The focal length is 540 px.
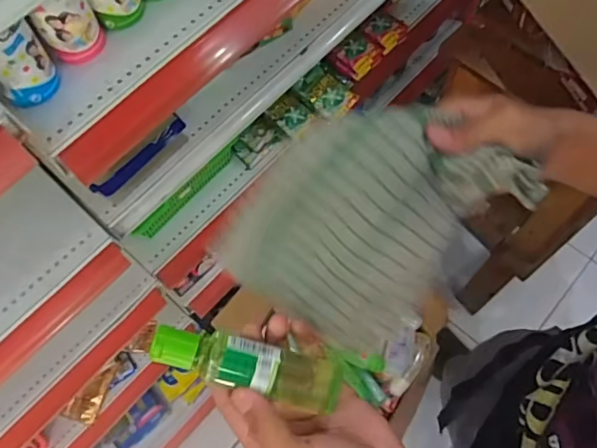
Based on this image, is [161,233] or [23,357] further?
[161,233]

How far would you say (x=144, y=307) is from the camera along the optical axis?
0.85 metres

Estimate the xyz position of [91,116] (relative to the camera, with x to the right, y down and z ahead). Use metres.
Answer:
(-0.200, -0.104, 0.519)

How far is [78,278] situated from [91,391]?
0.44m

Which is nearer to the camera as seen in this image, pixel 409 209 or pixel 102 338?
pixel 409 209

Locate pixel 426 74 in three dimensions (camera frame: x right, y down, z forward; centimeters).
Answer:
(28.2, -32.9, 118.2)

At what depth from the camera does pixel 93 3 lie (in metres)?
0.52

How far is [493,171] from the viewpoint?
1.113 ft

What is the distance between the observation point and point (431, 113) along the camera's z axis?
13.41 inches

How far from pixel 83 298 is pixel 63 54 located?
0.976ft

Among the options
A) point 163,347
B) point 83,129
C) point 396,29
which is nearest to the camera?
point 163,347

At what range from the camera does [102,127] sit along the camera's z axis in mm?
527

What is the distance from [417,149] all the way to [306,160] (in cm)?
6.9

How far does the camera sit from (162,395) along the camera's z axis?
3.962ft

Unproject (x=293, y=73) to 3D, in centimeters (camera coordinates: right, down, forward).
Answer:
(-0.7, -21.5, 76.4)

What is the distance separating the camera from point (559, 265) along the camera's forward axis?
1.44 m

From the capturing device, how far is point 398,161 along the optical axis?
0.33 meters

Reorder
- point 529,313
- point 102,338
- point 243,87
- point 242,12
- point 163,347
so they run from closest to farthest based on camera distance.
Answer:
1. point 163,347
2. point 242,12
3. point 243,87
4. point 102,338
5. point 529,313

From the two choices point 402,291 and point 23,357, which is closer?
point 402,291

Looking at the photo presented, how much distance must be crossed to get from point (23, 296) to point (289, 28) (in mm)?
501

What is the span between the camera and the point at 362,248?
1.128 feet

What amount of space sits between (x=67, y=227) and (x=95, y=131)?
0.19 m

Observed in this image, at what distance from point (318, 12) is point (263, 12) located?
0.20 metres
